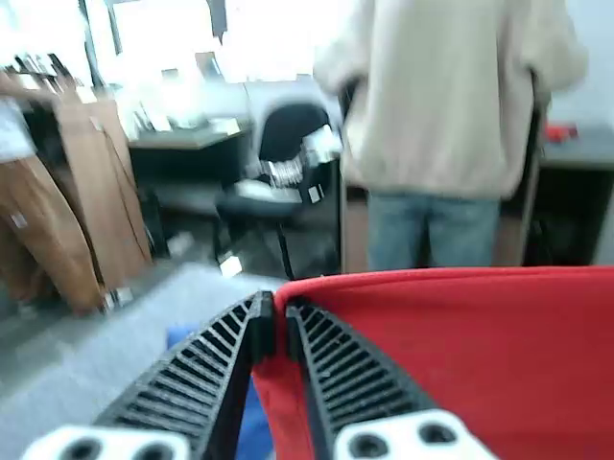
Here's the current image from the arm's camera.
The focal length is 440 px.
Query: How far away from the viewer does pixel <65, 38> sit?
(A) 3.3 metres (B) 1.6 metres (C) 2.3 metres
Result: (C) 2.3 metres
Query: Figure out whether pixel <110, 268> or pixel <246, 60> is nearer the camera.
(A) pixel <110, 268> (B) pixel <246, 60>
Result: (A) pixel <110, 268>
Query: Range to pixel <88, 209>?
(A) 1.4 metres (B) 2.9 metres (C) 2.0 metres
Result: (C) 2.0 metres
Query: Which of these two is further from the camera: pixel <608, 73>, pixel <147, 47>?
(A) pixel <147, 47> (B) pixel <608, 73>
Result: (A) pixel <147, 47>
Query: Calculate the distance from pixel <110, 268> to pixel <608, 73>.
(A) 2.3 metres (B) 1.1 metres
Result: (A) 2.3 metres
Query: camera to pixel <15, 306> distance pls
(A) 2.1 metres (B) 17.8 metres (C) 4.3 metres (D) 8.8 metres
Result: (A) 2.1 metres
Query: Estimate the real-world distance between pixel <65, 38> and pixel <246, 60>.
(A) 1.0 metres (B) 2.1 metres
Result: (A) 1.0 metres
